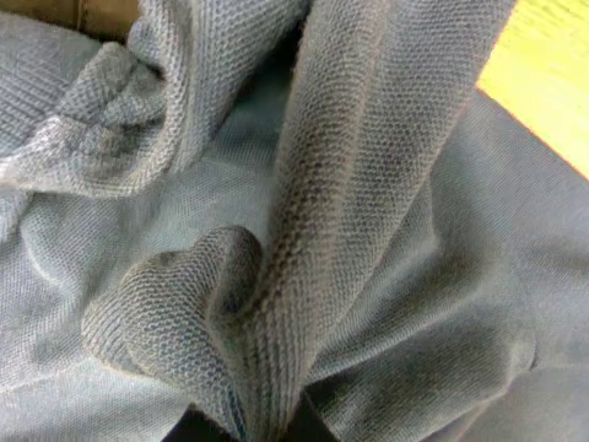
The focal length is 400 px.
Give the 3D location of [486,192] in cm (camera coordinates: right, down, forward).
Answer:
(8.4, -1.3, 18.4)

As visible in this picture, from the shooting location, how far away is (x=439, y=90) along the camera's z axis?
0.108m

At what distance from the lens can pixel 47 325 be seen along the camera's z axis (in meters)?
0.128

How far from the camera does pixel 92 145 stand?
0.076 meters

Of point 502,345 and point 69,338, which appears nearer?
point 69,338

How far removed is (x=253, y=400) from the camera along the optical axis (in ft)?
0.229

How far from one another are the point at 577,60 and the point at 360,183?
0.132 m

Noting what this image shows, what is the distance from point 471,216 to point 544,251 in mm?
49

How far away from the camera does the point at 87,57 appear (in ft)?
0.255

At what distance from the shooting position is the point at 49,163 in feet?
0.243

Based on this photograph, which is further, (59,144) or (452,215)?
(452,215)

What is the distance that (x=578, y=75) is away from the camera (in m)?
0.177

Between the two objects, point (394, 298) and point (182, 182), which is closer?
point (182, 182)

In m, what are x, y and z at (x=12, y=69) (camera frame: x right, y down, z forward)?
(-0.053, -0.028, 0.069)

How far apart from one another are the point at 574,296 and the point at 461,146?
110 mm

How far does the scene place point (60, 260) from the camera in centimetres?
12.6
